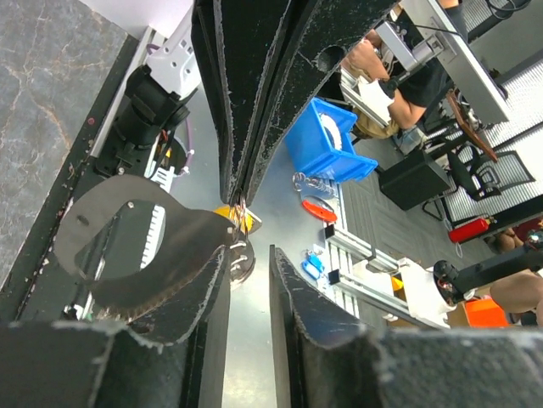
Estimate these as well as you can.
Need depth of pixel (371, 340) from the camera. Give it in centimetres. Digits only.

3.8

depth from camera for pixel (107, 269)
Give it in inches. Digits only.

17.8

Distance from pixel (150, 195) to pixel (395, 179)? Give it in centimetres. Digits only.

316.9

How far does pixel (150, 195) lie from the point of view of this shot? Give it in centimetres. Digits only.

16.2

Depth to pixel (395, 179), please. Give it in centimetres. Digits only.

312.9

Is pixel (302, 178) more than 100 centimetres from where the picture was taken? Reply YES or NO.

NO

